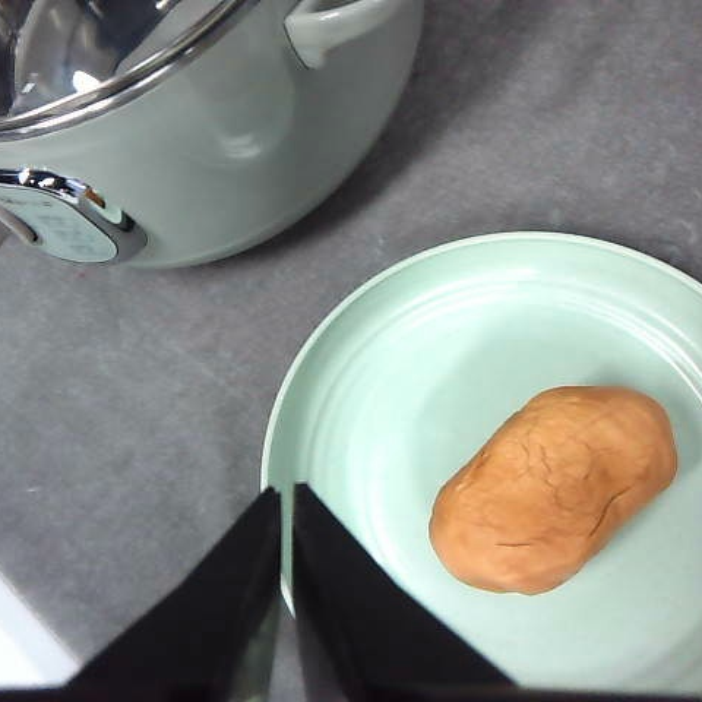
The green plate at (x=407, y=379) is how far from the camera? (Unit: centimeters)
about 29.4 centimeters

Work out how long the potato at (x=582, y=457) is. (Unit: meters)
about 0.088 meters

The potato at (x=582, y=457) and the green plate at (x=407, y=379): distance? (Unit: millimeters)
about 92 millimeters

